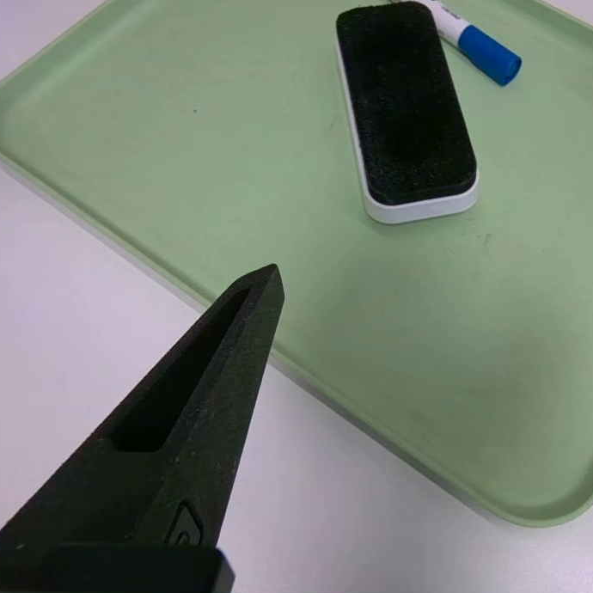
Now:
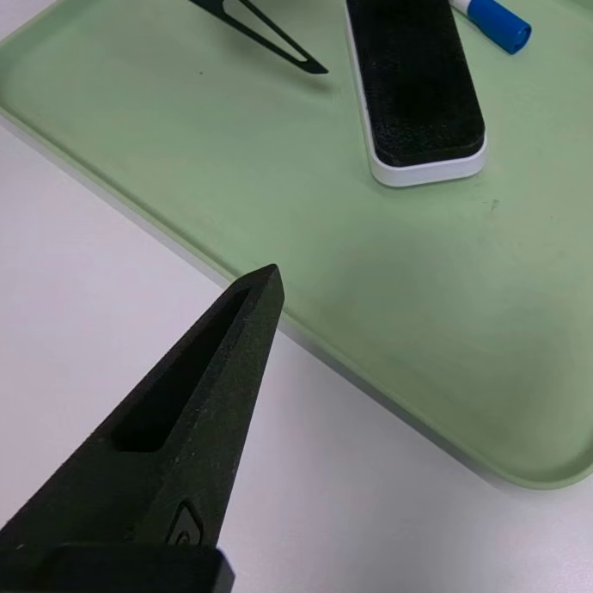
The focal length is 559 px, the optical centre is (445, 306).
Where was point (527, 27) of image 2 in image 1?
[517, 60]
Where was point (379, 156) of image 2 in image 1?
[372, 195]
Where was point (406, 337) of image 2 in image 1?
[403, 374]
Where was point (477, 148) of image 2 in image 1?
[469, 185]
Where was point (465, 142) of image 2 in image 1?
[457, 180]
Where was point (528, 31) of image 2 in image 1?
[519, 63]
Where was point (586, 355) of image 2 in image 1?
[581, 388]
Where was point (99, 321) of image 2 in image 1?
[97, 364]
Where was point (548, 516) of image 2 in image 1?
[546, 551]
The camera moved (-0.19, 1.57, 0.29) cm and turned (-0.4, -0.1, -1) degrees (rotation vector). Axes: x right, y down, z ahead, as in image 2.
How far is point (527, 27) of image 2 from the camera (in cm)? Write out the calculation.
In image 1: (517, 60)
Lens distortion: small
Without the rotation = (517, 60) rotated by (0.4, 0.1, 1) degrees = (523, 57)
Disparity in y = 57 − 27 = 30 px
Pixels from centre = 57 − 306 = -249 px
Depth = (focal length × move down − pixels from centre × move ahead) ÷ disparity = (559 × 1.57 − (-249) × 0.29) ÷ 30 = (877.63 − (-72.21)) ÷ 30 = 949.84 ÷ 30 = 31.7 cm
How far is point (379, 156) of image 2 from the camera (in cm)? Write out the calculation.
In image 1: (372, 195)
Lens distortion: small
Without the rotation = (372, 195) rotated by (0.4, 0.1, 1) degrees = (375, 190)
Disparity in y = 190 − 156 = 34 px
Pixels from centre = 190 − 306 = -116 px
Depth = (focal length × move down − pixels from centre × move ahead) ÷ disparity = (559 × 1.57 − (-116) × 0.29) ÷ 34 = (877.63 − (-33.64)) ÷ 34 = 911.27 ÷ 34 = 26.8 cm
